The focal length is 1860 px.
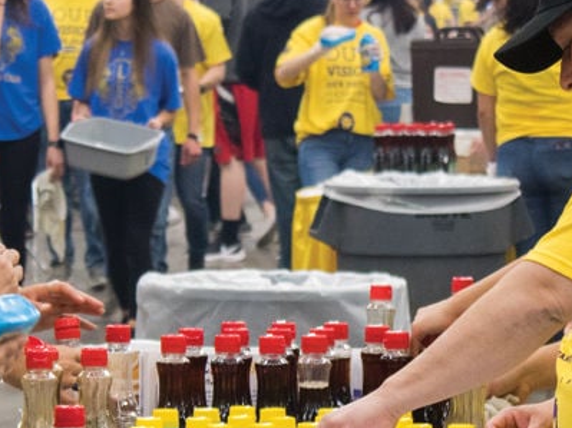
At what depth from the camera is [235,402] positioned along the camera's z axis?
10.1 ft

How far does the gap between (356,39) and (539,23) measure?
20.5ft

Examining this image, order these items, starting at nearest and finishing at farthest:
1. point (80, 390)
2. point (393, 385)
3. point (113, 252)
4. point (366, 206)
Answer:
point (393, 385) < point (80, 390) < point (366, 206) < point (113, 252)

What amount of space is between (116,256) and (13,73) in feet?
3.07

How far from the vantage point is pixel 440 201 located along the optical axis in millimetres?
6479

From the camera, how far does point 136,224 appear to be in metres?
8.12

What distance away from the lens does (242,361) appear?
10.0 ft

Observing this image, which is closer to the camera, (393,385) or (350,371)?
(393,385)

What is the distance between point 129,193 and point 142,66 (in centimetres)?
60

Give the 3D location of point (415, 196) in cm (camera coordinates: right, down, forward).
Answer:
(45, -6, 648)

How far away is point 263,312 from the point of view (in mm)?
4911

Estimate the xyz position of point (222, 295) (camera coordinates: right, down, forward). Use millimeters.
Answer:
(-165, 214, 4861)

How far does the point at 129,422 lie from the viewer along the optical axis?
2965 millimetres

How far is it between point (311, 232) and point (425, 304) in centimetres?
47

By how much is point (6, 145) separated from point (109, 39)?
69 centimetres

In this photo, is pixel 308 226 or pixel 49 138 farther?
pixel 49 138

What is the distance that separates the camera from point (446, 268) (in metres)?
6.51

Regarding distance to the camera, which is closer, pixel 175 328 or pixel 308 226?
pixel 175 328

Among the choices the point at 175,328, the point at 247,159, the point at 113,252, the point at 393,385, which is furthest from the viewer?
the point at 247,159

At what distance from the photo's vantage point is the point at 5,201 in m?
8.13

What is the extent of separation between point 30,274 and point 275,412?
741 centimetres

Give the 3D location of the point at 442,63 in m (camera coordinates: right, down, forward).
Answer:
(0.80, -0.77, 9.69)

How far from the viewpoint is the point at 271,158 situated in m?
9.42
